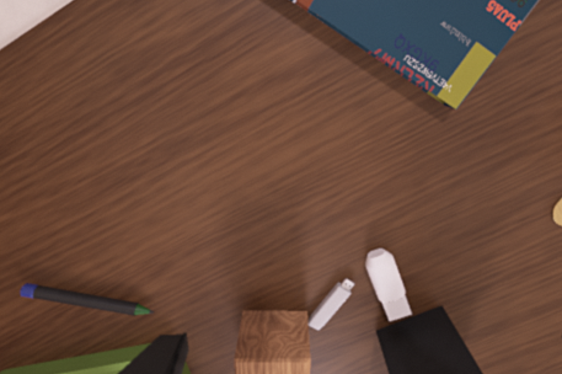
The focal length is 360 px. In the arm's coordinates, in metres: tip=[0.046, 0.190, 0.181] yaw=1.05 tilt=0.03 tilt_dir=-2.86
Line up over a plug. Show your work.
Plug: pixel (387, 283)
Spot straight below the gripper: (327, 170)
Offset right in the picture ≈ 0.042 m
Offset up in the picture ≈ -0.076 m
Picture right, in the arm's axes = (cos(yaw), sin(yaw)) = (cos(1.05), sin(1.05)) = (0.498, 0.867)
Picture up, in the arm's axes = (-sin(yaw), cos(yaw)) = (-0.867, 0.498)
Move = offset right * picture right + offset up * picture up = 0.042 * (0.498, 0.867) + (-0.076) * (-0.867, 0.498) = (0.087, -0.001) m
New position = tip + move = (0.046, 0.190) + (0.087, -0.001) = (0.133, 0.189) m
Distance to move = sqrt(0.087^2 + (-0.001)^2) = 0.087 m
Lined up before the move (within 0.02 m)? 0.087 >= 0.02, so no
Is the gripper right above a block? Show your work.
Block: pixel (273, 364)
Spot straight below the gripper: (327, 170)
Offset right in the picture ≈ -0.036 m
Offset up in the picture ≈ -0.110 m
Picture right, in the arm's axes = (cos(yaw), sin(yaw)) = (cos(1.05), sin(1.05)) = (0.498, 0.867)
Picture up, in the arm's axes = (-sin(yaw), cos(yaw)) = (-0.867, 0.498)
Move = offset right * picture right + offset up * picture up = -0.036 * (0.498, 0.867) + (-0.110) * (-0.867, 0.498) = (0.077, -0.086) m
New position = tip + move = (0.046, 0.190) + (0.077, -0.086) = (0.123, 0.104) m
Distance to move = sqrt(0.077^2 + (-0.086)^2) = 0.115 m
Lined up (within 0.02 m)? 0.115 >= 0.02, so no
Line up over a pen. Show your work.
Pen: pixel (83, 299)
Spot straight below the gripper: (327, 170)
Offset right in the picture ≈ -0.171 m
Offset up in the picture ≈ -0.090 m
Picture right, in the arm's axes = (cos(yaw), sin(yaw)) = (cos(1.05), sin(1.05)) = (0.498, 0.867)
Picture up, in the arm's axes = (-sin(yaw), cos(yaw)) = (-0.867, 0.498)
Move = offset right * picture right + offset up * picture up = -0.171 * (0.498, 0.867) + (-0.090) * (-0.867, 0.498) = (-0.007, -0.193) m
New position = tip + move = (0.046, 0.190) + (-0.007, -0.193) = (0.039, -0.003) m
Distance to move = sqrt((-0.007)^2 + (-0.193)^2) = 0.193 m
Lined up before the move (within 0.02 m)? 0.193 >= 0.02, so no
